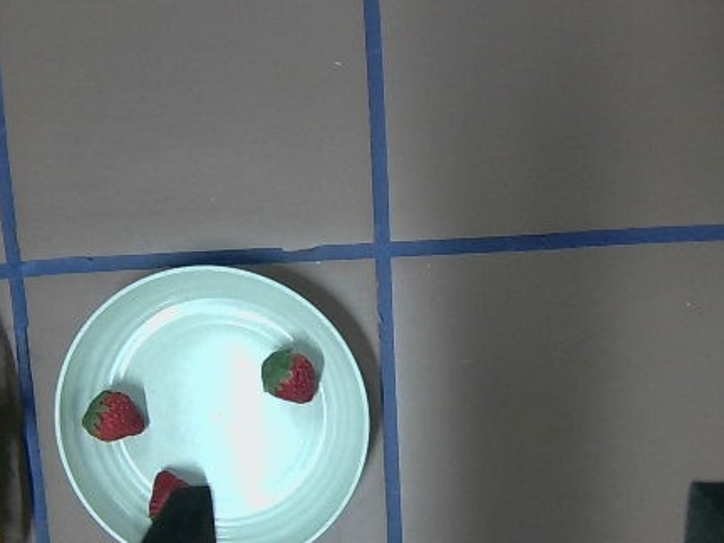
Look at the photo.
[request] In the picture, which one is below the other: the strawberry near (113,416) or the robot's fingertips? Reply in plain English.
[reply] The robot's fingertips appear below the strawberry near (113,416) in the picture.
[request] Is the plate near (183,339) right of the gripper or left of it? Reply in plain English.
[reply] Measured against the claw, the plate near (183,339) lies left.
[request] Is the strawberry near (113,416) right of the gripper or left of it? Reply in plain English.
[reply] Measured against the claw, the strawberry near (113,416) lies left.
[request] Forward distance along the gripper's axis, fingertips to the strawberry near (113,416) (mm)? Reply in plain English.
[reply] The remaining forward travel before the fingers are even with the strawberry near (113,416) is 314 millimeters.
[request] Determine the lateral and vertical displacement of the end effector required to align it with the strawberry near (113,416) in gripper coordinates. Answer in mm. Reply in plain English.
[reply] The alignment correction needed for the strawberry near (113,416) in gripper coordinates is 193 millimeters left and 94 millimeters down.
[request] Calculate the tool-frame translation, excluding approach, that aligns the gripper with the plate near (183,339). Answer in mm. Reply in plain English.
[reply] In the gripper's own frame, pointing the fingers straight at the plate near (183,339) calls for a shift of 153 millimeters left and 50 millimeters down.
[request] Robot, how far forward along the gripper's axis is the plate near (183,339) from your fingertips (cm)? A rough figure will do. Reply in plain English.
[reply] In the gripper's forward direction, the gap from the tips to the plate near (183,339) measures 34 centimeters.
